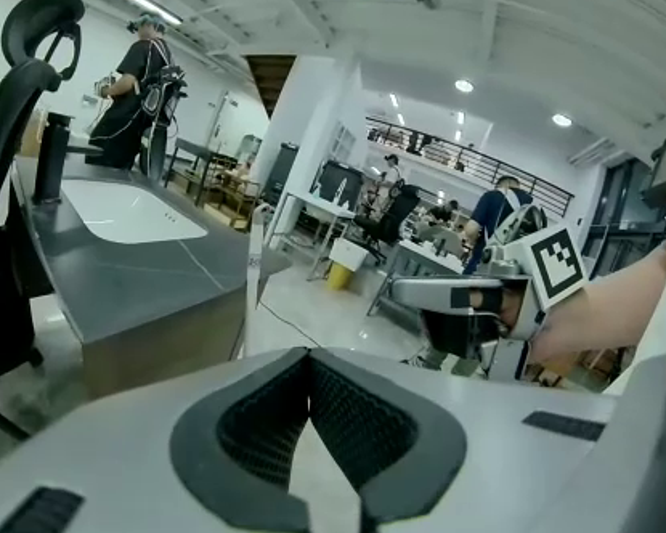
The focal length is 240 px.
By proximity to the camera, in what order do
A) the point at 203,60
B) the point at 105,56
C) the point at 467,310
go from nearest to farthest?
the point at 467,310 < the point at 105,56 < the point at 203,60

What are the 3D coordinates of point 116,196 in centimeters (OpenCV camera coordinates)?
(-58.9, -17.4, 49.0)

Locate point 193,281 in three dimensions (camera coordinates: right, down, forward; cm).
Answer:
(-21.8, 2.9, 34.6)

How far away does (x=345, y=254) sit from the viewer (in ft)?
8.023

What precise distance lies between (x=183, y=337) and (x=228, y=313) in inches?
5.35

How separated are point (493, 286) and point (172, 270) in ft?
1.405

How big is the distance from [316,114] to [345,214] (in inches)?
49.23

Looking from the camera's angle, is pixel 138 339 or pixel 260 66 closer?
pixel 138 339

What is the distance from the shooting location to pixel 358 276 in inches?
107.84

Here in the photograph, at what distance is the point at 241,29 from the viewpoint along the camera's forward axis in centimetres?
249.8

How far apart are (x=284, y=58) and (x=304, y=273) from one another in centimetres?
335.2

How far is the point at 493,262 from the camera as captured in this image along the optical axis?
24.6 centimetres

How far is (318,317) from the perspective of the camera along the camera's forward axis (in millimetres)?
1926

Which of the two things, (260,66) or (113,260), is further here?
(260,66)

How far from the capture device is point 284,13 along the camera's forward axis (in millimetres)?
1982

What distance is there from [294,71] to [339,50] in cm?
78.4

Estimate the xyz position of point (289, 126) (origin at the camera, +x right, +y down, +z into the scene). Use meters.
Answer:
(-0.584, -1.976, 3.011)

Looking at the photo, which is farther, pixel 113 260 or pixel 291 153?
pixel 291 153

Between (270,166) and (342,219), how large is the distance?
1.409 m

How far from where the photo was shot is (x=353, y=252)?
7.994ft

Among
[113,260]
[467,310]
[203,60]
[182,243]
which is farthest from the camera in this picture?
[203,60]

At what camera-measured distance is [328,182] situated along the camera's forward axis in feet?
9.367

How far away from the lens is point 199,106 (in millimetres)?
3884
